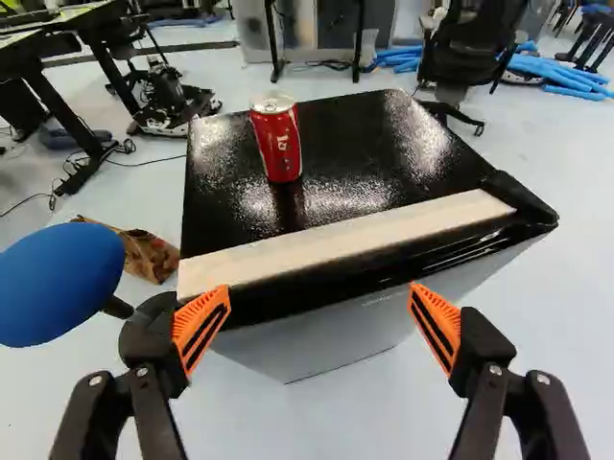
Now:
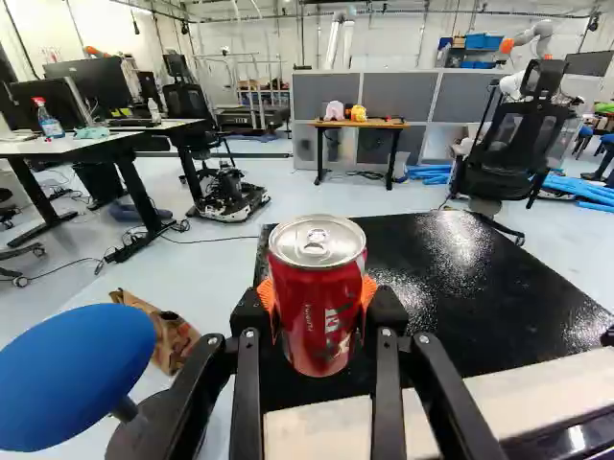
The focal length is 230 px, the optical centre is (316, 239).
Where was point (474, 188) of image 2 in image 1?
[440, 72]
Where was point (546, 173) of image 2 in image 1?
[513, 51]
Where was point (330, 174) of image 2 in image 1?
[288, 67]
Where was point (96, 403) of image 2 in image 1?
[86, 297]
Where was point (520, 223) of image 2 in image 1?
[484, 112]
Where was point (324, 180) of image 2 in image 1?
[282, 75]
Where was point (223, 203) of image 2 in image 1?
[166, 114]
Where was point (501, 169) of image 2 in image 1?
[469, 47]
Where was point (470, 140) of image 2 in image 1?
[443, 10]
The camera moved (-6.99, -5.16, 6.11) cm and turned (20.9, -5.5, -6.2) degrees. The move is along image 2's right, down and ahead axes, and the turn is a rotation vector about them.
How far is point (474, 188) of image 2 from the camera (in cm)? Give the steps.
Match in image 1: (440, 72)
Lens distortion: small
Without the rotation = (440, 72) rotated by (-20.9, 5.5, 6.2) degrees = (459, 185)
Shift in x = 459 − 474 = -15 px
Pixels from centre = 459 − 316 = 143 px
Depth = (focal length × move right − pixels from centre × move ahead) ÷ shift = (230 × (-6.99) − 143 × 6.11) ÷ (-15) = (-1607.7 − 873.73) ÷ (-15) = -2481.43 ÷ (-15) = 165.4 cm
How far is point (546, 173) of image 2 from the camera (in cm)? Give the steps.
Match in image 1: (513, 51)
Lens distortion: too large to triangulate
Estimated depth ≈ 151.6 cm
